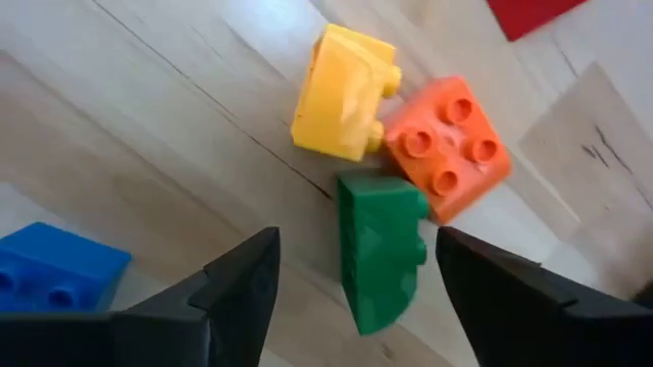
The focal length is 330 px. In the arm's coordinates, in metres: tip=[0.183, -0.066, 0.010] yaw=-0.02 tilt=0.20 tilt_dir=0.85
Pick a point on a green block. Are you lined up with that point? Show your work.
Green block: at (380, 250)
Spot straight below the gripper: (364, 241)
Error right in the picture ≈ 0.002 m
Error up in the picture ≈ 0.001 m
Picture right, in the arm's axes = (cos(yaw), sin(yaw)) = (cos(-0.02), sin(-0.02)) = (1.000, -0.020)
Picture up, in the arm's axes = (-sin(yaw), cos(yaw)) = (0.020, 1.000)
Move = error right × picture right + error up × picture up = 0.002 × (1.000, -0.020) + 0.001 × (0.020, 1.000) = (0.002, 0.001) m
Goal = tip + move = (0.183, -0.066) + (0.002, 0.001) = (0.185, -0.065) m
Length of the move = √(0.002² + 0.001²) = 0.002 m
Lined up (within 0.02 m)? 0.002 < 0.02, so yes
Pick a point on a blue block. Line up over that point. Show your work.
Blue block: at (56, 269)
Spot straight below the gripper: (364, 241)
Error right in the picture ≈ -0.093 m
Error up in the picture ≈ -0.004 m
Picture right, in the arm's axes = (cos(yaw), sin(yaw)) = (cos(-0.02), sin(-0.02)) = (1.000, -0.020)
Picture up, in the arm's axes = (-sin(yaw), cos(yaw)) = (0.020, 1.000)
Move = error right × picture right + error up × picture up = -0.093 × (1.000, -0.020) + (-0.004) × (0.020, 1.000) = (-0.093, -0.002) m
Goal = tip + move = (0.183, -0.066) + (-0.093, -0.002) = (0.090, -0.068) m
Length of the move = √((-0.093)² + (-0.002)²) = 0.093 m
Lined up to begin with (within 0.02 m)? 0.093 ≥ 0.02, so no
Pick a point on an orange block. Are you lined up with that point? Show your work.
Orange block: at (448, 144)
Spot straight below the gripper: (364, 241)
Error right in the picture ≈ 0.026 m
Error up in the picture ≈ 0.033 m
Picture right, in the arm's axes = (cos(yaw), sin(yaw)) = (cos(-0.02), sin(-0.02)) = (1.000, -0.020)
Picture up, in the arm's axes = (-sin(yaw), cos(yaw)) = (0.020, 1.000)
Move = error right × picture right + error up × picture up = 0.026 × (1.000, -0.020) + 0.033 × (0.020, 1.000) = (0.027, 0.032) m
Goal = tip + move = (0.183, -0.066) + (0.027, 0.032) = (0.210, -0.034) m
Length of the move = √(0.027² + 0.032²) = 0.042 m
Lined up (within 0.02 m)? 0.042 ≥ 0.02, so no
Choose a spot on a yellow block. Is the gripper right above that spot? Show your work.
Yellow block: at (342, 93)
Spot straight below the gripper: (364, 241)
Error right in the picture ≈ -0.011 m
Error up in the picture ≈ 0.047 m
Picture right, in the arm's axes = (cos(yaw), sin(yaw)) = (cos(-0.02), sin(-0.02)) = (1.000, -0.020)
Picture up, in the arm's axes = (-sin(yaw), cos(yaw)) = (0.020, 1.000)
Move = error right × picture right + error up × picture up = -0.011 × (1.000, -0.020) + 0.047 × (0.020, 1.000) = (-0.010, 0.047) m
Goal = tip + move = (0.183, -0.066) + (-0.010, 0.047) = (0.173, -0.019) m
Length of the move = √((-0.010)² + 0.047²) = 0.048 m
Lined up (within 0.02 m)? 0.048 ≥ 0.02, so no
